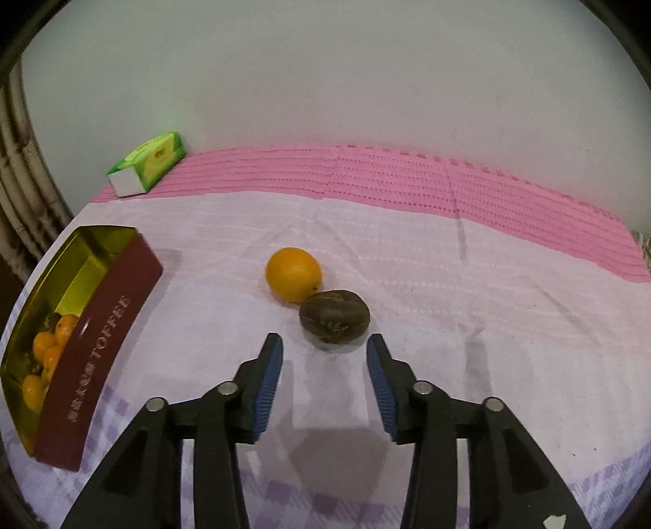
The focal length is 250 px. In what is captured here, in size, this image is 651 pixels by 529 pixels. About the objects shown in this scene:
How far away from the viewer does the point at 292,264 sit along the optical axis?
0.523 ft

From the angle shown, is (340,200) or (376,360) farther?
(340,200)

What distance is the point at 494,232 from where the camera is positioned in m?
0.211

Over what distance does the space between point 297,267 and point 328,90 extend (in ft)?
0.920

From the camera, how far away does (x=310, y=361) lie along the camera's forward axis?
148mm

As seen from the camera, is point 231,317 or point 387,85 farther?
point 387,85

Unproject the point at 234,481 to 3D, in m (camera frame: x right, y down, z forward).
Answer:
(-0.021, 0.049, 0.042)

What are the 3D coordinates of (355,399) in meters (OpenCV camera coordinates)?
(0.018, 0.071, 0.131)

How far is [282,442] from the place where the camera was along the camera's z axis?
0.116 metres

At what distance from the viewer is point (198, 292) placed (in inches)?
7.34

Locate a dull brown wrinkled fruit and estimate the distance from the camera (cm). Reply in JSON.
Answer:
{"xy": [335, 320], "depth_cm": 13.4}

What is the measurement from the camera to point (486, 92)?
214 mm

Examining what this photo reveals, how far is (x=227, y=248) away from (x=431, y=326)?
0.181 metres

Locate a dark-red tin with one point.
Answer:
(98, 346)

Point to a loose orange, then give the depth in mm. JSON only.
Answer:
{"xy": [294, 274], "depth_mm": 158}

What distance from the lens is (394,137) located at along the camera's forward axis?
31.1 centimetres

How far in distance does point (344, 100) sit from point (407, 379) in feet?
1.142

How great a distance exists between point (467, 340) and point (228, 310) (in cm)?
17.0

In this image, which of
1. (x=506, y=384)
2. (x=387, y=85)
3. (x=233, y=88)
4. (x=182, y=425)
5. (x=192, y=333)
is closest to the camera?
(x=182, y=425)

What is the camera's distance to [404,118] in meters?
0.285
